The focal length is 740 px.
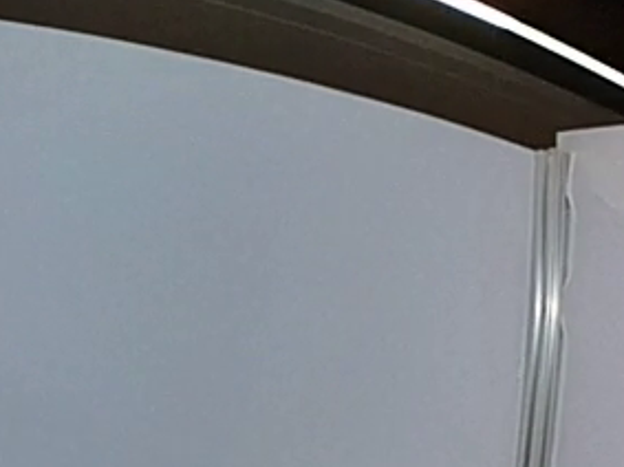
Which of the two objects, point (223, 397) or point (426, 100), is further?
point (426, 100)

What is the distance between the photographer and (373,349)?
0.774 m

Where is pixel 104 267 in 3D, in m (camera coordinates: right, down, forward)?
(-0.176, 0.027, 0.616)

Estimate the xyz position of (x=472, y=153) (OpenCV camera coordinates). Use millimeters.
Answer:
(192, -99, 876)

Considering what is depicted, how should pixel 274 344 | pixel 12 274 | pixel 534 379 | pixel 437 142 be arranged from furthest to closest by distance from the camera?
pixel 534 379
pixel 437 142
pixel 274 344
pixel 12 274

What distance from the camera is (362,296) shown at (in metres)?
0.768

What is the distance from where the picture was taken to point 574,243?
2.995ft

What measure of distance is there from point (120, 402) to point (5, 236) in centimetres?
17.3

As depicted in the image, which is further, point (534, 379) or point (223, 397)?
point (534, 379)

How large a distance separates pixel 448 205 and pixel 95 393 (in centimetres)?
45.2

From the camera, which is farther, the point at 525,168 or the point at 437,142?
the point at 525,168

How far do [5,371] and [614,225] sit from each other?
27.59 inches

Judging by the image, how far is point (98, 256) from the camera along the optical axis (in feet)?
2.013

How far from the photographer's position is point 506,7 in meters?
3.236

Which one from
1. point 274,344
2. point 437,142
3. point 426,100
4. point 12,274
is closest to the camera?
point 12,274

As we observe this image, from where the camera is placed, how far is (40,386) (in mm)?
576

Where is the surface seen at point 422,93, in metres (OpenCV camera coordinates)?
(0.535, -0.688, 3.573)

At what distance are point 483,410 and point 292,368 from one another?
0.934 feet

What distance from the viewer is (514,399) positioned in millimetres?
899

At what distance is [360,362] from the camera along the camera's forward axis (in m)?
0.763

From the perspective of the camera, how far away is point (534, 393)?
0.905 meters

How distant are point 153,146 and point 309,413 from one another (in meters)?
0.301

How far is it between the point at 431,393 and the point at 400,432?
6.1 cm
